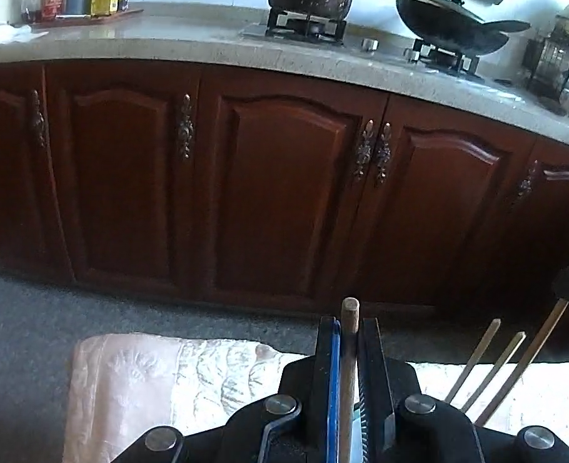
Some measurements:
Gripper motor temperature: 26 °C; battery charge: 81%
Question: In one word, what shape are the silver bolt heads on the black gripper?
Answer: Round

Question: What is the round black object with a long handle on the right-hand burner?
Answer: It is a wok.

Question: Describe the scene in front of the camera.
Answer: The view shows a kitchen with a row of dark reddish-brown cabinets under a pale speckled counter, where cookware sits on gas burners. In the foreground, black gripper jaws are around a slim wooden rod, with a pale quilted fabric behind them. More thin wooden rods stick up on the right, and the floor is grey.

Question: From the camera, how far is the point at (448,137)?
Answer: 78.4 cm

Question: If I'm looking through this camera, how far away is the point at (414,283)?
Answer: 103.4 cm

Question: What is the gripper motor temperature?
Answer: 26 °C

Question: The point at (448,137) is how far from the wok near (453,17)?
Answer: 30.8 cm

